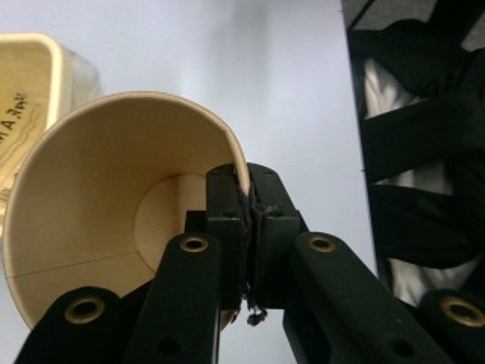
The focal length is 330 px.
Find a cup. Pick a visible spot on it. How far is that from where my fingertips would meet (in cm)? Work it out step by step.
Where the fingertips would meet: at (235, 204), depth ≈ 11.4 cm
Cup: at (109, 182), depth ≈ 16.2 cm
Forward = object depth − fingertip depth = 16.2 − 11.4 = 4.8 cm
Right of the fingertips ≈ -5.8 cm
Down from the fingertips ≈ -0.7 cm
Total distance = √(forward² + right² + down²) = √(4.8² + (-5.8)² + (-0.7)²) = 7.6 cm
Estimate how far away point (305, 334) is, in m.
0.07
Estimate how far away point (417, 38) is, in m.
0.40
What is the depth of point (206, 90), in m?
0.39
